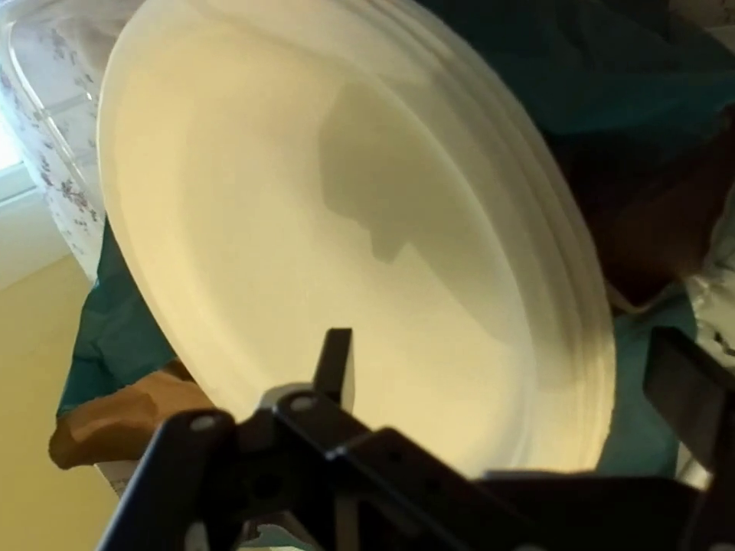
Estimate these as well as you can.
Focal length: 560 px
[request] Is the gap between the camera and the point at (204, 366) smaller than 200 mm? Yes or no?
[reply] No
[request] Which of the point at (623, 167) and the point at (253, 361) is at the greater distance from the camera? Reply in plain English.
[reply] Checking the point at (623, 167) against the point at (253, 361), the farther from the camera turns out to be the point at (253, 361).
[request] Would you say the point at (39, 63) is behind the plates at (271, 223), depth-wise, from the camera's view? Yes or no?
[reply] Yes
